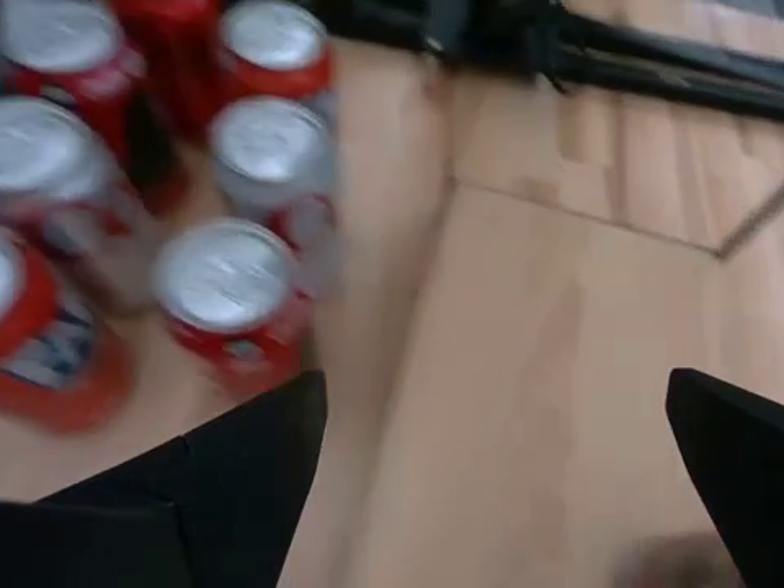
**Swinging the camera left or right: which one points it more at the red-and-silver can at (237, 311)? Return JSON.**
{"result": "left"}

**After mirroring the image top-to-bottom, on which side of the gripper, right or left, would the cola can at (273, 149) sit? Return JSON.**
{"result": "left"}

